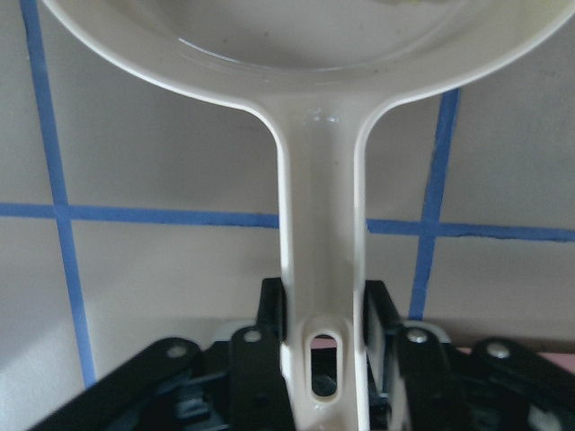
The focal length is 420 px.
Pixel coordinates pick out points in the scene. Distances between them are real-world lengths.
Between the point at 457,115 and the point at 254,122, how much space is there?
0.12 m

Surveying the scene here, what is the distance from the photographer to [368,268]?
25.9 centimetres

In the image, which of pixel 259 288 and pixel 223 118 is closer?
pixel 223 118

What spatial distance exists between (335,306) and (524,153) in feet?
0.53

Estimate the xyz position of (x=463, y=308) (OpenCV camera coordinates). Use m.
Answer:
(0.108, 0.060, 0.262)

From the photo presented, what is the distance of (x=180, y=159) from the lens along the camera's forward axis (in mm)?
246

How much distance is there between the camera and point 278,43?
18.2cm

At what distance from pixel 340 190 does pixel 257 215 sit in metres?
0.11

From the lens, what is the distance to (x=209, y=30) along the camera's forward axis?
181mm

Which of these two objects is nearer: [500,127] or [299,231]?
[299,231]

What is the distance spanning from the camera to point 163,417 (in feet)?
0.31

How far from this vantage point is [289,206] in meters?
0.15

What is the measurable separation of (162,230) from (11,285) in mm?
113

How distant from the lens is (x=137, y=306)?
27.3 centimetres

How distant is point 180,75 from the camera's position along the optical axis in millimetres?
146

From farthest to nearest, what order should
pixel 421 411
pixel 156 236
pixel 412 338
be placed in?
pixel 156 236, pixel 412 338, pixel 421 411

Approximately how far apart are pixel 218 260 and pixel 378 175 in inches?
4.39

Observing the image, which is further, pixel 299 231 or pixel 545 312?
pixel 545 312

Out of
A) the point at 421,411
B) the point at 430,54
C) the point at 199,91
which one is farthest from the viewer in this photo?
the point at 430,54

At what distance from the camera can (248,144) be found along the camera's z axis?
0.24 metres

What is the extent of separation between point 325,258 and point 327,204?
0.064 ft

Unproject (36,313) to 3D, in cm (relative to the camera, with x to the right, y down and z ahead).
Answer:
(-17.2, 6.7, 27.9)

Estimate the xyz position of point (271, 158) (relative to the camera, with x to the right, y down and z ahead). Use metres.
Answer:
(-0.012, -0.033, 0.243)
